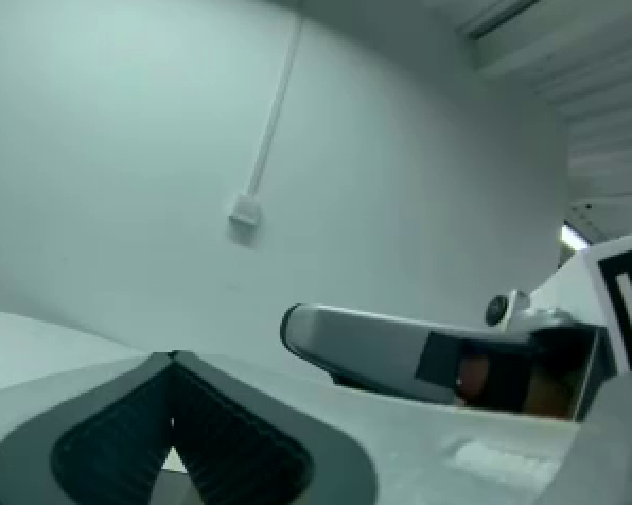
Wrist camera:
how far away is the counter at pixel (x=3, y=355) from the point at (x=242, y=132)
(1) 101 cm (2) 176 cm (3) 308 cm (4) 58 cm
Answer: (1)
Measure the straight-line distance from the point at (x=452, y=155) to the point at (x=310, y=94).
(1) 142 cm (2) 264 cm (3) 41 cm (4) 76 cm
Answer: (4)
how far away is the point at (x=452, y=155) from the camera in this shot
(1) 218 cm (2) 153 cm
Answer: (2)
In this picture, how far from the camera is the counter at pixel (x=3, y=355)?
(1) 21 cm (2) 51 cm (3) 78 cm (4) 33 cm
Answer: (2)
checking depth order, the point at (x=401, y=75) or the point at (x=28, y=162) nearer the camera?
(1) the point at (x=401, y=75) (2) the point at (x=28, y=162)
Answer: (2)
